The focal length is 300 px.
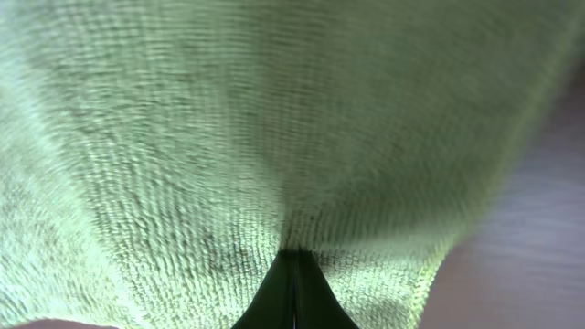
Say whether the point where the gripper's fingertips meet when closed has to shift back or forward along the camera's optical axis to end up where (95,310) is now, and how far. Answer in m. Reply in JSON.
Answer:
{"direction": "forward", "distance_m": 0.022}

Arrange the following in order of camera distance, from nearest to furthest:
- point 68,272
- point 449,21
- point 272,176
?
point 449,21
point 272,176
point 68,272

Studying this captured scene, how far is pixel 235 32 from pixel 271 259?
0.069 m

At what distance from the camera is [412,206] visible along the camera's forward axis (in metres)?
0.085

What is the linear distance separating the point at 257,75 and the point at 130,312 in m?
0.109

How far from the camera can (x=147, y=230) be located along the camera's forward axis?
9.3cm

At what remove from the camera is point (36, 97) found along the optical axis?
0.227ft

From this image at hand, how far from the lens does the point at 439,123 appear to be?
7.1 cm

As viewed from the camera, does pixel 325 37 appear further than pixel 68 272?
No

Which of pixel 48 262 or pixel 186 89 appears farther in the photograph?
pixel 48 262

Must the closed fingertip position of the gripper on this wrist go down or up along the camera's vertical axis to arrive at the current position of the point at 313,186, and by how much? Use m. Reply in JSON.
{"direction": "up", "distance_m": 0.028}

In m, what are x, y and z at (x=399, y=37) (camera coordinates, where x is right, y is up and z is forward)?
(0.023, 0.026, 0.061)

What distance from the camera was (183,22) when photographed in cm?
6.0

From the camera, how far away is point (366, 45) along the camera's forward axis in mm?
62

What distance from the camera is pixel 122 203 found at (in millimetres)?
87

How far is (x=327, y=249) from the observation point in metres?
0.095

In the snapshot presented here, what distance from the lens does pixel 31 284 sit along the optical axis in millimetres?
108

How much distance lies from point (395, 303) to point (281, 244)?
0.052 meters

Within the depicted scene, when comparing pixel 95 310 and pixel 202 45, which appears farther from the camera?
pixel 95 310

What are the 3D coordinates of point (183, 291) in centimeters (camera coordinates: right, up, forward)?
(-3.9, -4.7, 10.8)

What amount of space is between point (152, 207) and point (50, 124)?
33mm

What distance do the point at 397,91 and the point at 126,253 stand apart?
9.7 centimetres

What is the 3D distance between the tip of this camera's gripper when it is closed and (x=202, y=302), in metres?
0.041

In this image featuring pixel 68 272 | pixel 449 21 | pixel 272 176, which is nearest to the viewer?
pixel 449 21

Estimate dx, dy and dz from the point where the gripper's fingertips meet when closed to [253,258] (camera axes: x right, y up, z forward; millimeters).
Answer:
(-12, 4, 3)

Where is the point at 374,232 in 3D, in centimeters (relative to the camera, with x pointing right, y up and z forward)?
(2.6, -2.1, 9.0)

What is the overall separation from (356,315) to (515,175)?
0.074 m
